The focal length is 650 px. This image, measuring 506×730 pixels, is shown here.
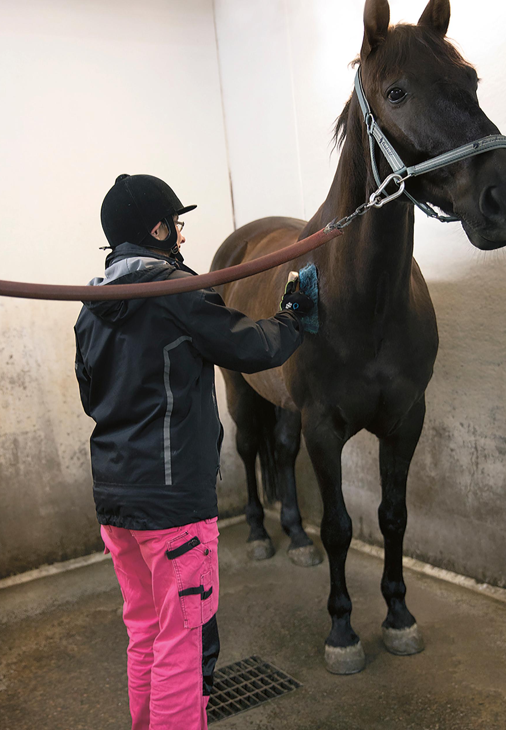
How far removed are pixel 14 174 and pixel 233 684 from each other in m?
2.49

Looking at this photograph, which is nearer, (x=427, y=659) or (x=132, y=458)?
(x=132, y=458)

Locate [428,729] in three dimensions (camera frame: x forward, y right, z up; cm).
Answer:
(175, 48, -100)

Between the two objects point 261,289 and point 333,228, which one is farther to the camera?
point 261,289

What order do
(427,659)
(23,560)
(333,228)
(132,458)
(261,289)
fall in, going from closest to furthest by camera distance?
(132,458) → (333,228) → (427,659) → (261,289) → (23,560)

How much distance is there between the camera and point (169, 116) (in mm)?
3600

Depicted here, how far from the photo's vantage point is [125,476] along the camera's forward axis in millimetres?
1475

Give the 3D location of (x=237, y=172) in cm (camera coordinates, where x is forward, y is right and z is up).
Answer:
(377, -9, 110)

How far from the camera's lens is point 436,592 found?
2562mm

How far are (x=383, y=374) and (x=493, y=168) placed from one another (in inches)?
30.0

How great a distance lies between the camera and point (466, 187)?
1439 millimetres

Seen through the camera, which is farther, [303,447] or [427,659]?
[303,447]

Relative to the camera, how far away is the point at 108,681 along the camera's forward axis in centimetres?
223

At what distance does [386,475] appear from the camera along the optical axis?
2263 mm

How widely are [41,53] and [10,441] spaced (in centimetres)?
190

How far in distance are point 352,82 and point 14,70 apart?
1604 millimetres

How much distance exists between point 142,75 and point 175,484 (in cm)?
277

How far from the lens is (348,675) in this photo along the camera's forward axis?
209cm

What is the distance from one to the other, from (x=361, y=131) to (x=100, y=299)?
2.95 feet

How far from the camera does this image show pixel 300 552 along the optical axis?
3066 mm

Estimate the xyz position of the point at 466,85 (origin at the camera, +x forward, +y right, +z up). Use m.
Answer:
(1.51, 0.49, 0.64)

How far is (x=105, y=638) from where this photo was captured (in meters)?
2.54

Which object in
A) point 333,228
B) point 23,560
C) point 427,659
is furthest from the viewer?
point 23,560
